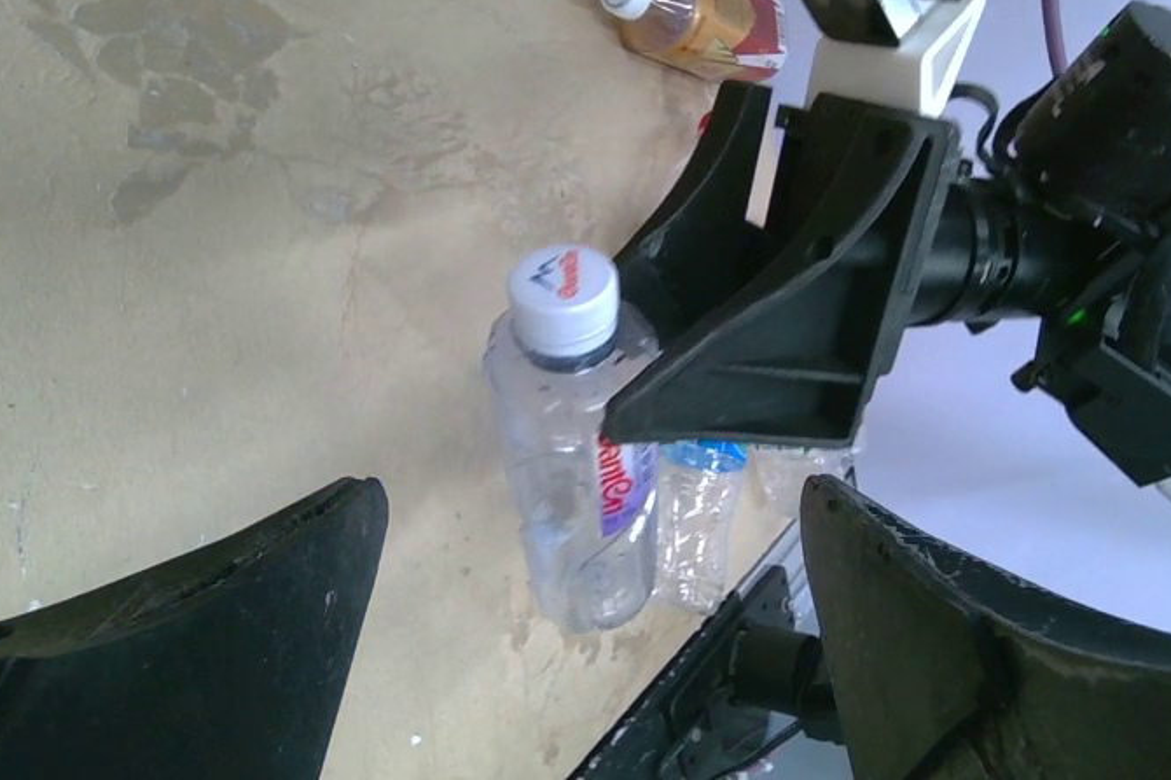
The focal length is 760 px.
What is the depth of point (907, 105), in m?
0.23
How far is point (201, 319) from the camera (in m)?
0.29
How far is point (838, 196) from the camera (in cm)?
21.4
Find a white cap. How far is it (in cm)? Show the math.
Position in the image: (563, 280)
Edges: (564, 245), (564, 357)
Size in the image = 357 - 245 = 112 px
True size ~ 3.3 cm
Distance = focal length * true size / size in the image = 760 * 3.3 / 112 = 22.4 cm
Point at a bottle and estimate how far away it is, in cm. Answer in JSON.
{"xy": [696, 20], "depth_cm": 49.9}
